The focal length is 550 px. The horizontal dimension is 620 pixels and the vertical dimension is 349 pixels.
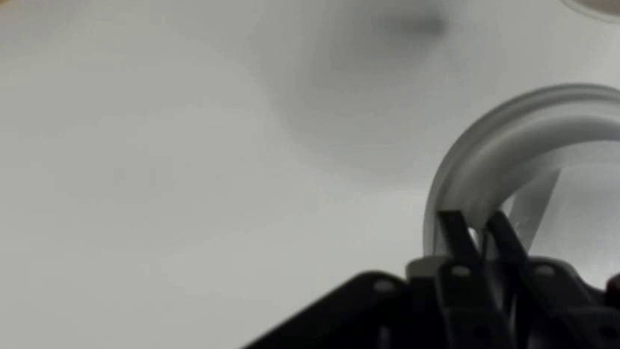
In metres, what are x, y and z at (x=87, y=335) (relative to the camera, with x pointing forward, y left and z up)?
(0.375, 0.144, -0.106)

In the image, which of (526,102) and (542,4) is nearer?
(526,102)

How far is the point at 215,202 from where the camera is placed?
1.065 ft

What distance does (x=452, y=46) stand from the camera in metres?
0.28

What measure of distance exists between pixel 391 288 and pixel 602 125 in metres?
0.09

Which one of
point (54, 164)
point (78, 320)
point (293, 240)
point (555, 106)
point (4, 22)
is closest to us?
point (555, 106)

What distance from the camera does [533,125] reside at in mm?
154

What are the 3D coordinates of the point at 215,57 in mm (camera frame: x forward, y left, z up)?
(279, 46, 57)

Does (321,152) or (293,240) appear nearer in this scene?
(321,152)

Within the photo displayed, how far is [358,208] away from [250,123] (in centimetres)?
8.3

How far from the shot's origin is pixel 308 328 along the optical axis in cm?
10.6

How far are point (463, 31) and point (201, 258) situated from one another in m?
0.20

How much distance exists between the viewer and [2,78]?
283 millimetres

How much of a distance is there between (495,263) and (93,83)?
0.22 m

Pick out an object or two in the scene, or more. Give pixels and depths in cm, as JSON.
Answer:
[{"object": "white lid", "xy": [559, 157], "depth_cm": 14.9}]

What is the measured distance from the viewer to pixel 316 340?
0.10m

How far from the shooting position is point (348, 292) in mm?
117

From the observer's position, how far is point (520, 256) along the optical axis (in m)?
0.13
